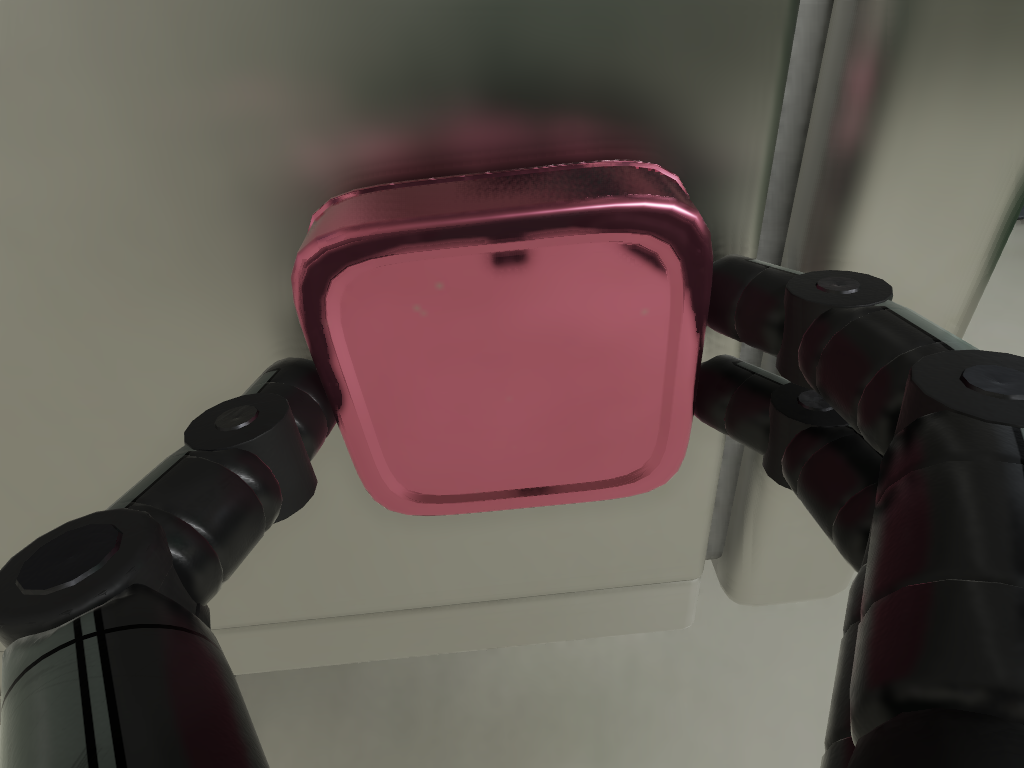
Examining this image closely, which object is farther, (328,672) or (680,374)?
(328,672)

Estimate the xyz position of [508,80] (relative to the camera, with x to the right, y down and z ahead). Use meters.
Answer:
(-0.001, -0.054, 0.103)

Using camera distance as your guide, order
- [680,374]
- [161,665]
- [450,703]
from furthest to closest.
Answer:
[450,703], [680,374], [161,665]

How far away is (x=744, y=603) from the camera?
23.2 centimetres

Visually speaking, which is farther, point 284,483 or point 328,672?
point 328,672

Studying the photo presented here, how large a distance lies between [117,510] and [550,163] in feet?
0.31

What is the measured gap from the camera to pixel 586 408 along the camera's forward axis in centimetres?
12.3

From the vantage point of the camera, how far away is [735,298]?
11.0 cm

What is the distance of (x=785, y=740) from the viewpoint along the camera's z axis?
0.43m

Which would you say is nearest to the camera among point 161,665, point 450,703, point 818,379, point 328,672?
point 161,665

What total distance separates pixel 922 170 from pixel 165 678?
0.15 metres

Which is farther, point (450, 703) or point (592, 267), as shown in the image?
point (450, 703)

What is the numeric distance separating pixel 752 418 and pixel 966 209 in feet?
0.23

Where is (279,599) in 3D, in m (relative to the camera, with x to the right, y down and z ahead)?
(-0.081, 0.075, 0.203)

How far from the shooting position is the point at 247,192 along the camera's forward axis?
11.3cm

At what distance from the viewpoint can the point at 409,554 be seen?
0.19m

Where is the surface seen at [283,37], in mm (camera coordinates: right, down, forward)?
(-38, -58, 97)

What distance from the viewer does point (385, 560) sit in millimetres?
192

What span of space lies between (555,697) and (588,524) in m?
0.36

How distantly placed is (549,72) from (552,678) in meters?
0.49

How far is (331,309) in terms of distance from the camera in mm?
105

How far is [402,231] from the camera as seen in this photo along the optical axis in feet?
0.31

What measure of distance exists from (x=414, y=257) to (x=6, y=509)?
0.16 m
